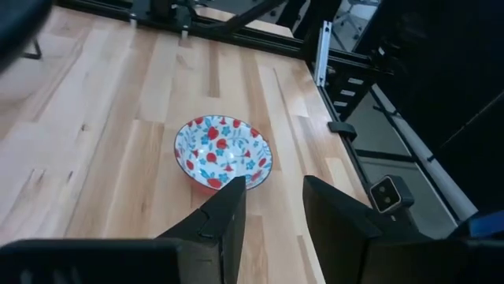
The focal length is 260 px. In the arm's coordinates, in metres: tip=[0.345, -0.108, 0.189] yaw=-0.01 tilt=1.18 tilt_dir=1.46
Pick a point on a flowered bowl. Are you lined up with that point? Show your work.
Flowered bowl: pixel (223, 151)
Where the gripper would land if lowered vertically: below the image
Error right in the image ≈ -0.013 m
Error up in the image ≈ 0.191 m
Image right, in the arm's axes = (cos(yaw), sin(yaw)) = (cos(-0.01), sin(-0.01)) = (1.000, -0.010)
Image up, in the arm's axes = (-sin(yaw), cos(yaw)) = (0.010, 1.000)
Move = error right × image right + error up × image up = -0.013 × (1.000, -0.010) + 0.191 × (0.010, 1.000) = (-0.011, 0.191) m
New position = tip + move = (0.345, -0.108) + (-0.011, 0.191) = (0.334, 0.083) m
Length of the move = √((-0.011)² + 0.191²) = 0.191 m
Lined up (within 0.02 m)? 0.191 ≥ 0.02, so no
